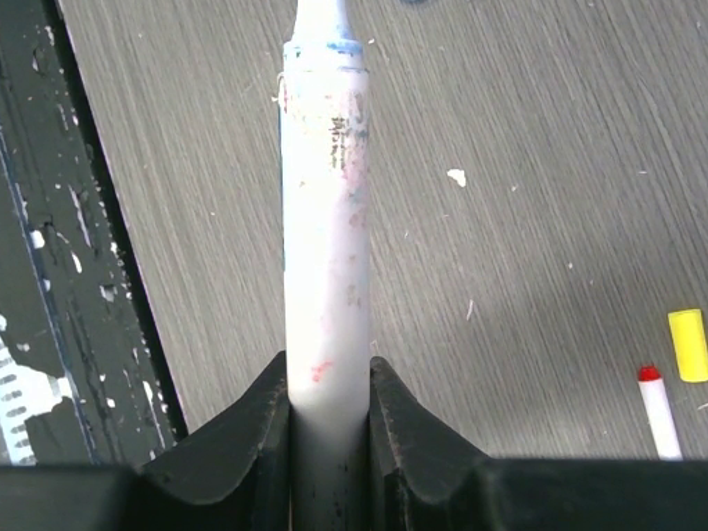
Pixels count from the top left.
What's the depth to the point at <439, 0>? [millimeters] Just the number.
298
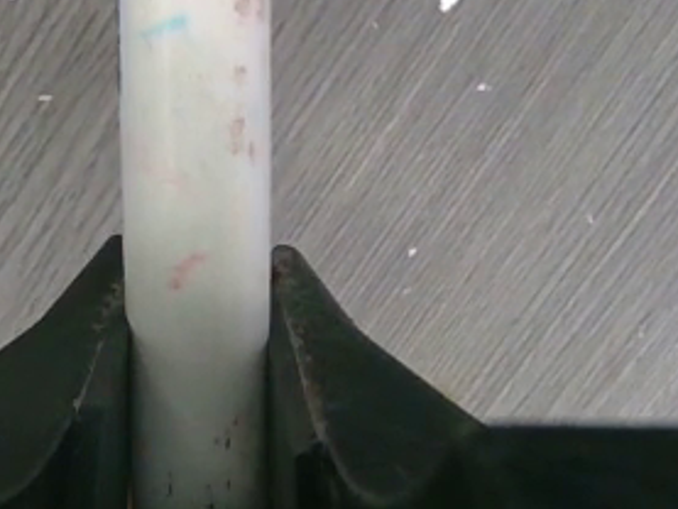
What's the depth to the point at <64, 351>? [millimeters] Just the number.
100
